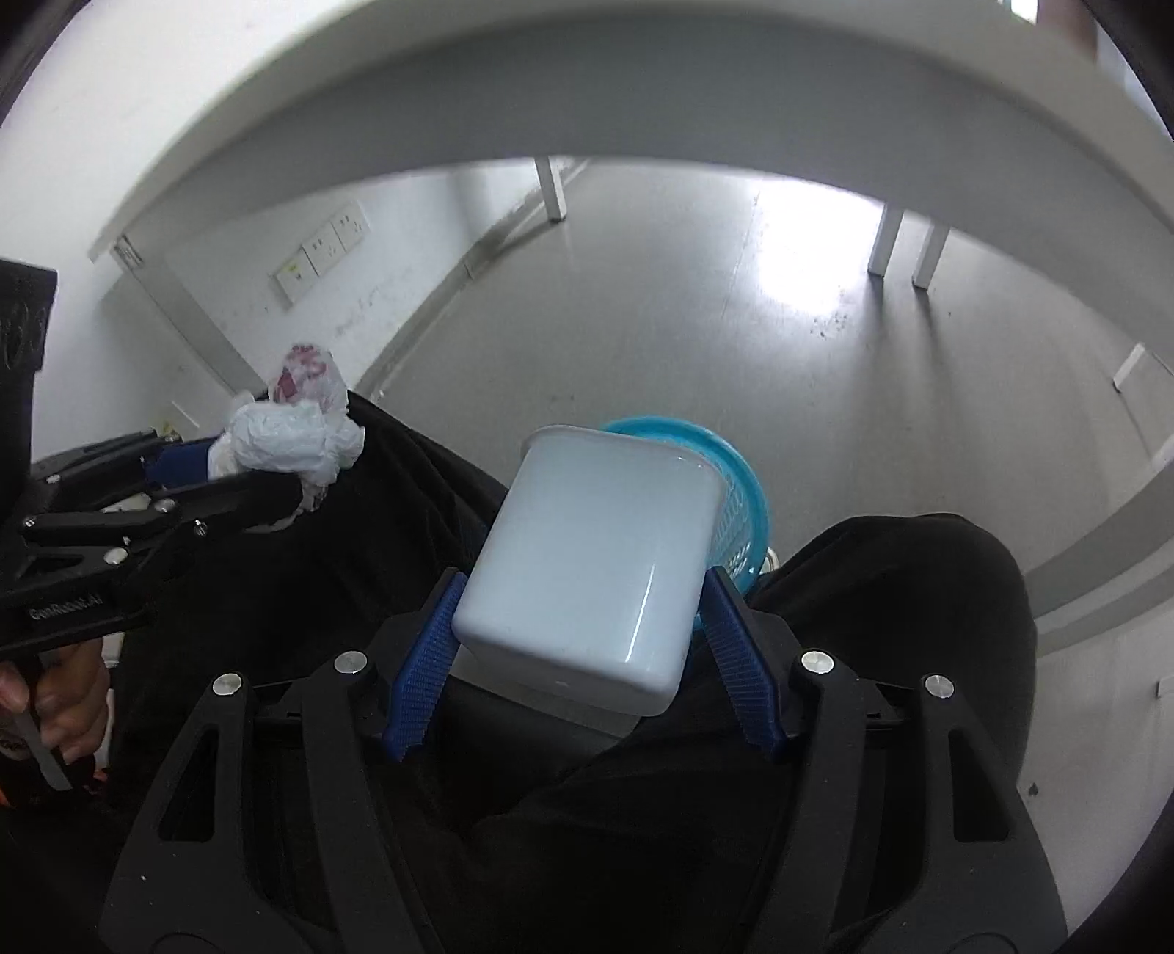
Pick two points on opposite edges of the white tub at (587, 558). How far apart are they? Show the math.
Real size ≈ 5.0 cm
Edges: (486, 540), (699, 594)
Apparent size = sqrt((699 - 486)^2 + (594 - 540)^2) = 220 px
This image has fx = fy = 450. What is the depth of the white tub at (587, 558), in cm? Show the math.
Depth = focal length * real size / apparent size = 450 * 5.0 / 220 = 10.2 cm
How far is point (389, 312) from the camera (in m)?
0.95
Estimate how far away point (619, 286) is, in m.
1.07
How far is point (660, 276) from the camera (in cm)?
107.5
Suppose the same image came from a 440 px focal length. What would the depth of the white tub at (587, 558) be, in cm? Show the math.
Depth = focal length * real size / apparent size = 440 * 5.0 / 220 = 10.0 cm
